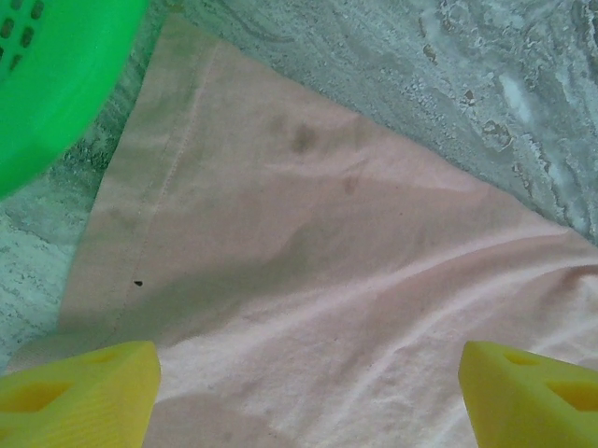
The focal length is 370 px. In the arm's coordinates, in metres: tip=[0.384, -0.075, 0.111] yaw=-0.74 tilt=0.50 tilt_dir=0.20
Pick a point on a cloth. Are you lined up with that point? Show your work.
Cloth: at (310, 266)
Going straight down, the gripper lands at: (251, 286)
Error right in the picture ~ 0.031 m
Error up in the picture ~ 0.009 m
Picture right, in the arm's axes = (cos(yaw), sin(yaw)) = (cos(-0.74), sin(-0.74)) = (0.738, -0.674)
Picture up, in the arm's axes = (-sin(yaw), cos(yaw)) = (0.674, 0.738)
Move = error right * picture right + error up * picture up = 0.031 * (0.738, -0.674) + 0.009 * (0.674, 0.738) = (0.029, -0.014) m
Goal = tip + move = (0.384, -0.075) + (0.029, -0.014) = (0.413, -0.089) m
Distance to move = sqrt(0.029**2 + (-0.014)**2) = 0.032 m
Lined up (within 0.02 m)? 0.032 >= 0.02, so no
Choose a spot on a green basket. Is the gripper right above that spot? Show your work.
Green basket: at (65, 49)
Going straight down, the gripper lands at: (251, 286)
Error right in the picture ~ -0.052 m
Error up in the picture ~ 0.073 m
Picture right, in the arm's axes = (cos(yaw), sin(yaw)) = (cos(-0.74), sin(-0.74)) = (0.738, -0.674)
Picture up, in the arm's axes = (-sin(yaw), cos(yaw)) = (0.674, 0.738)
Move = error right * picture right + error up * picture up = -0.052 * (0.738, -0.674) + 0.073 * (0.674, 0.738) = (0.011, 0.089) m
Goal = tip + move = (0.384, -0.075) + (0.011, 0.089) = (0.395, 0.014) m
Distance to move = sqrt(0.011**2 + 0.089**2) = 0.090 m
Lined up (within 0.02 m)? 0.090 >= 0.02, so no
